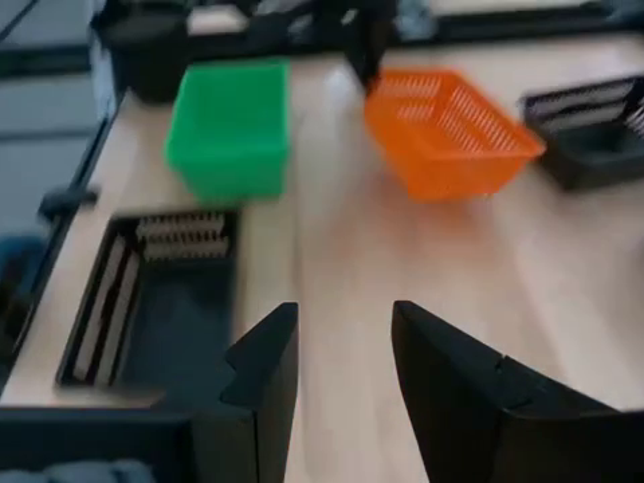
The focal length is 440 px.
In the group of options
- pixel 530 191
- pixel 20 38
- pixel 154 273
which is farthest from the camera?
pixel 20 38

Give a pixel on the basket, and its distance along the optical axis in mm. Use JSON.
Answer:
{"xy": [447, 128], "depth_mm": 464}

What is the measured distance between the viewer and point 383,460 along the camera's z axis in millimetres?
281

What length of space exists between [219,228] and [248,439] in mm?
326

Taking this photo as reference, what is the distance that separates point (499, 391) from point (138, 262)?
368 millimetres

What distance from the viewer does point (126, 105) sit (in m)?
0.562

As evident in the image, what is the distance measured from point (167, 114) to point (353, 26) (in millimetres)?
279

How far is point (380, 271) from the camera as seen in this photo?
0.378 metres

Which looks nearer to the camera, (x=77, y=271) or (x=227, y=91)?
(x=77, y=271)

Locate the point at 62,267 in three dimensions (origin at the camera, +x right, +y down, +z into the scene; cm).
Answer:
(-24.1, 2.4, 39.0)

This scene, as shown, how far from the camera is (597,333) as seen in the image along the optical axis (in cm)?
33.5

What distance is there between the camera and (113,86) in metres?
0.547

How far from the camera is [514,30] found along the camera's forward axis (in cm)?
61.6

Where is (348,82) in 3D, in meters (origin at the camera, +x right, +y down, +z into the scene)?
(0.034, -0.210, 0.576)

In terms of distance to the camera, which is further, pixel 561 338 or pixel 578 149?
pixel 578 149

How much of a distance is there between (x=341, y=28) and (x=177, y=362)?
30.3 centimetres

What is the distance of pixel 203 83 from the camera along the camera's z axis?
473 millimetres

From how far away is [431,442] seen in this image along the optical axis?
0.083 meters
